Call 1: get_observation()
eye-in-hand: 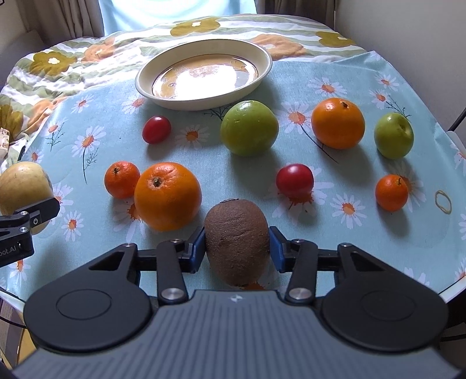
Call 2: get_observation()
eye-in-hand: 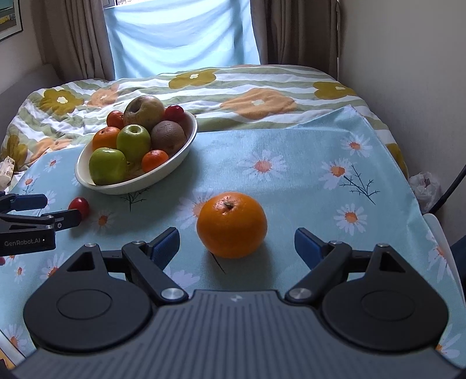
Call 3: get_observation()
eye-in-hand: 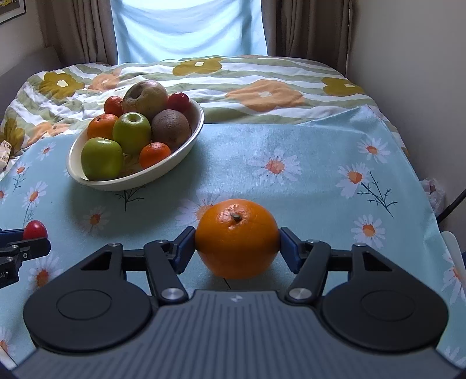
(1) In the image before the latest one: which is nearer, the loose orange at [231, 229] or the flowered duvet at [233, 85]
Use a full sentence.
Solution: In the comparison between the loose orange at [231, 229] and the flowered duvet at [233, 85], the closer to the camera is the loose orange.
